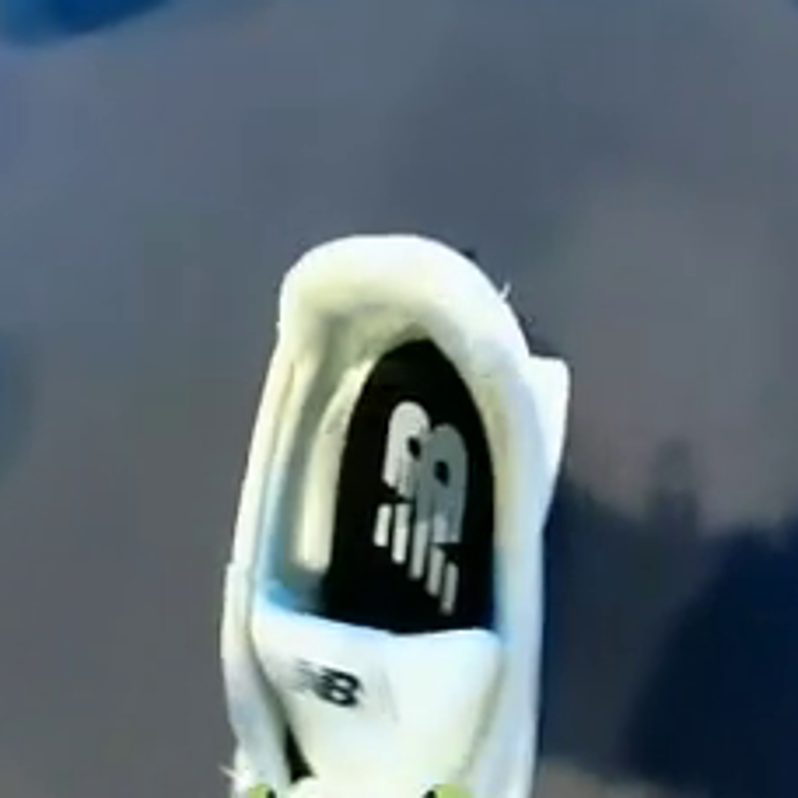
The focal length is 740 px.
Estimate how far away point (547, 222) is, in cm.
25.6
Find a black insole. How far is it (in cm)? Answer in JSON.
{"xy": [418, 463], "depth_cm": 22.3}
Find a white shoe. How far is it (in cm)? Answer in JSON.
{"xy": [442, 701], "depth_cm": 15.9}
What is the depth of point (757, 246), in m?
0.24
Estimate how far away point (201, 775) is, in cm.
28.0
